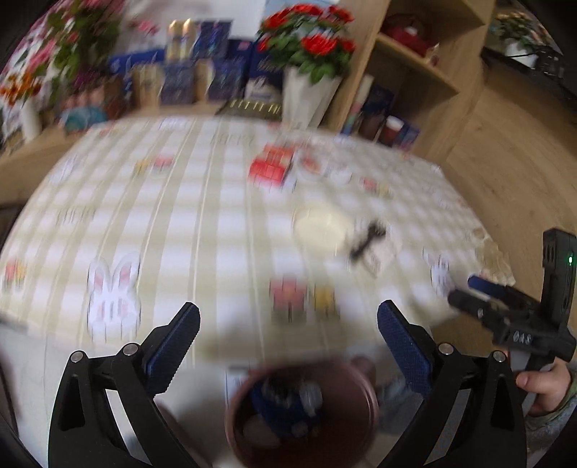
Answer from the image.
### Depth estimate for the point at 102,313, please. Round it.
approximately 16cm

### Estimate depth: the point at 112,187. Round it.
approximately 27cm

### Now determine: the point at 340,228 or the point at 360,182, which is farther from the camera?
the point at 360,182

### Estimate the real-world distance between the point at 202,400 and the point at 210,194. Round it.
approximately 57cm

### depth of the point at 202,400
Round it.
approximately 48cm

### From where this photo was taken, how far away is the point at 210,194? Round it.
approximately 31cm

